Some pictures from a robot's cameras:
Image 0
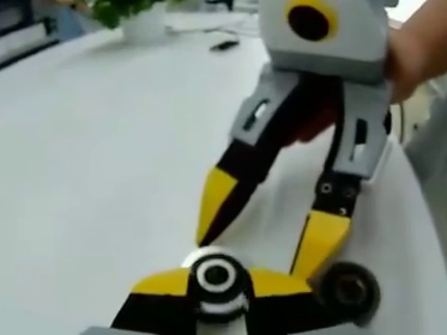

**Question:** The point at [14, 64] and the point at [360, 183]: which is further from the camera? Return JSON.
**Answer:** {"value": "point at [14, 64]"}

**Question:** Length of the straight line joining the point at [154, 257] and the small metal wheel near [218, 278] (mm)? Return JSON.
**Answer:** {"value_mm": 50}

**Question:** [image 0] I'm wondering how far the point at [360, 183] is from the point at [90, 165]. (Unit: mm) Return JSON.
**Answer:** {"value_mm": 224}

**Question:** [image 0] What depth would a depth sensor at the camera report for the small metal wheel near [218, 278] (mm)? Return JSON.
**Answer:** {"value_mm": 124}

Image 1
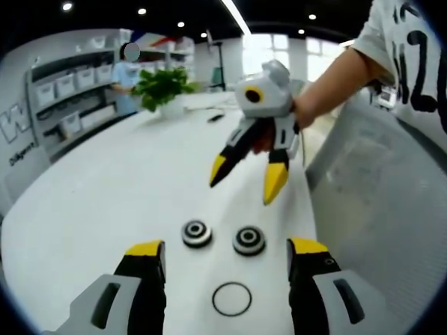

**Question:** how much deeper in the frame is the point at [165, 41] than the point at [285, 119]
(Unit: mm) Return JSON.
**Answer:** {"value_mm": 2402}

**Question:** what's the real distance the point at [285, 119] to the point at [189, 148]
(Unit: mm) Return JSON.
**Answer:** {"value_mm": 318}

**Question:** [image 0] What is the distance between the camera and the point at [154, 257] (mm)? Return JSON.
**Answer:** {"value_mm": 151}

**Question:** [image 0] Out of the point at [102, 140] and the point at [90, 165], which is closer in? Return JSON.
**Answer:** {"value": "point at [90, 165]"}

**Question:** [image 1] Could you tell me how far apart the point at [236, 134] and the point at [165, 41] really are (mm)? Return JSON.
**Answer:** {"value_mm": 3937}

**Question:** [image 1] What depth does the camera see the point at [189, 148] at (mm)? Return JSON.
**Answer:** {"value_mm": 463}

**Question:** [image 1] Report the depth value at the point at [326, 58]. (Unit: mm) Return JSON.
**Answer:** {"value_mm": 3141}

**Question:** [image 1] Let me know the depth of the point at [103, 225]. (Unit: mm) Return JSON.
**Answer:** {"value_mm": 219}

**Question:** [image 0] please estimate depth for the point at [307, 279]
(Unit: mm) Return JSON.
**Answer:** {"value_mm": 113}

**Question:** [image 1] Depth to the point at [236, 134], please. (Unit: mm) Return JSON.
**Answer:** {"value_mm": 252}

